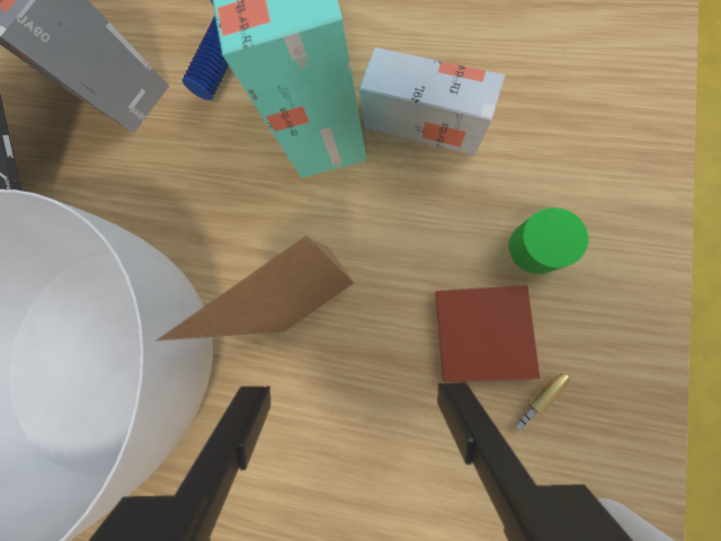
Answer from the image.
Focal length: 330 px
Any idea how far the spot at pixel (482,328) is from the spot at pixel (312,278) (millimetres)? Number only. 104
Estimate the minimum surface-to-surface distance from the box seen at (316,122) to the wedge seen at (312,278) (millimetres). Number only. 50
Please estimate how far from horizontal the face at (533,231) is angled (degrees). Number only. 0
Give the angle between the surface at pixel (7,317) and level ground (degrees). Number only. 67
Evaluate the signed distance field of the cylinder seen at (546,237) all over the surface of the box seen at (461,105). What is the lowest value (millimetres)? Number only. 52
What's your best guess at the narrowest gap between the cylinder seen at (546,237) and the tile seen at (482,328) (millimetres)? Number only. 9
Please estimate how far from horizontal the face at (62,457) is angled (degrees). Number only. 0
